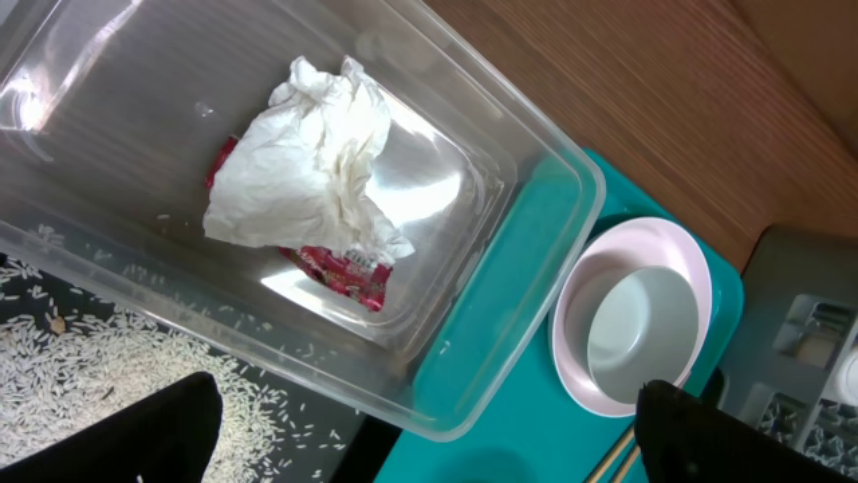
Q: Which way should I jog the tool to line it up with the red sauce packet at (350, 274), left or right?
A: left
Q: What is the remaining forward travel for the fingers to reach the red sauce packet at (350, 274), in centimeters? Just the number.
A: 17.2
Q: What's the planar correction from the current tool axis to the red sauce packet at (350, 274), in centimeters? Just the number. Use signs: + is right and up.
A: [-5.1, -6.9]
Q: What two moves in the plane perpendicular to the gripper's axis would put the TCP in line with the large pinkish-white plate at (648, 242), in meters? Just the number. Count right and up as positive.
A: [0.200, -0.102]
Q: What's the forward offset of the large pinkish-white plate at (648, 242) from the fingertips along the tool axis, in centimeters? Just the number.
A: 28.7
